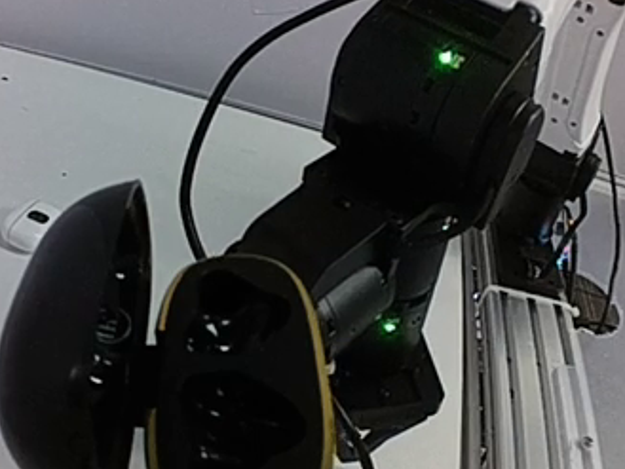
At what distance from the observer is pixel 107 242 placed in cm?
8.5

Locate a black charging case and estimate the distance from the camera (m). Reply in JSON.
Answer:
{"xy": [238, 401], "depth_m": 0.080}

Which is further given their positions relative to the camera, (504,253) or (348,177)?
(504,253)

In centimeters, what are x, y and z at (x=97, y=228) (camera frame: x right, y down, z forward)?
(-3.0, -0.1, 8.7)

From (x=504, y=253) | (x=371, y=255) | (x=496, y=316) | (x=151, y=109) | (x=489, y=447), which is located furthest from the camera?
(x=151, y=109)

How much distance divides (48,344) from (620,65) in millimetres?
834

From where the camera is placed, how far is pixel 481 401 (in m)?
0.498

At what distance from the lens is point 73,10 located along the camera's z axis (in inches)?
31.21

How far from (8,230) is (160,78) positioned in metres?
0.399

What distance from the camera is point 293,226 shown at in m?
0.232

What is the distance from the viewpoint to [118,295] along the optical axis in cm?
8.3

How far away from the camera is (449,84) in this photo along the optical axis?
244 mm

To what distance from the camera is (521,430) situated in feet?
1.555

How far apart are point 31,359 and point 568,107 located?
538 mm

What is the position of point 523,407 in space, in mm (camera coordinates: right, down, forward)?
(171, 139, 492)

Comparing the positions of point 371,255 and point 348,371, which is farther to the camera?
point 348,371

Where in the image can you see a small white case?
(31, 228)

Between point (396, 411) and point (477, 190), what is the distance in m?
0.136

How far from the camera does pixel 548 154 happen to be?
592mm
